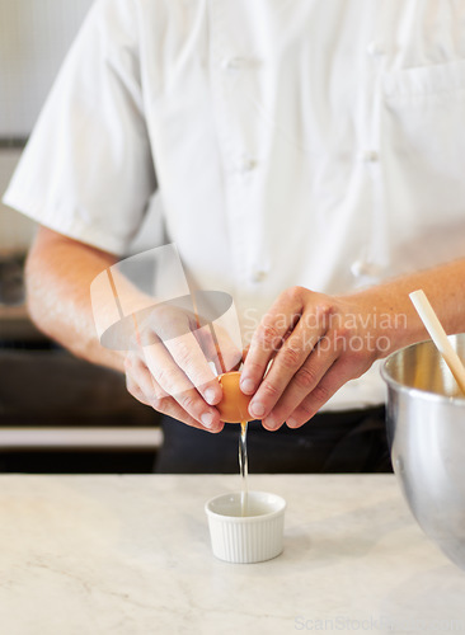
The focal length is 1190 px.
Query: What width must the gripper clear to close on the white ramekin @ [248, 527]? Tell me briefly.
Result: 2.5 inches, roughly.
Query: depth from camera for the white ramekin @ [248, 527]
Answer in a sentence.
Result: It's 40.9 inches away.
